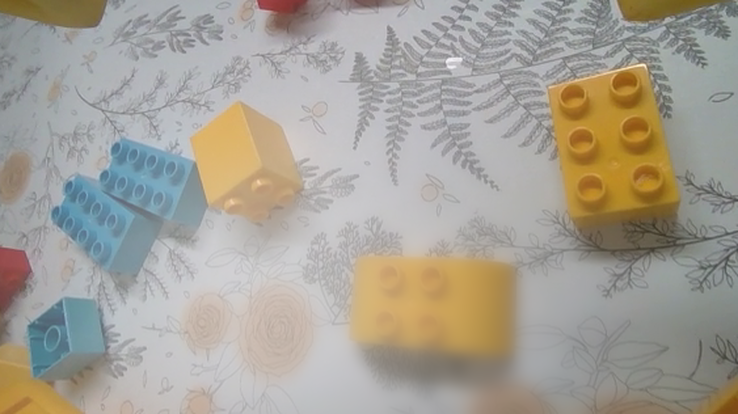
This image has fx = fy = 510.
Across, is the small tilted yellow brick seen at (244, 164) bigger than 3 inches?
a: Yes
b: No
b
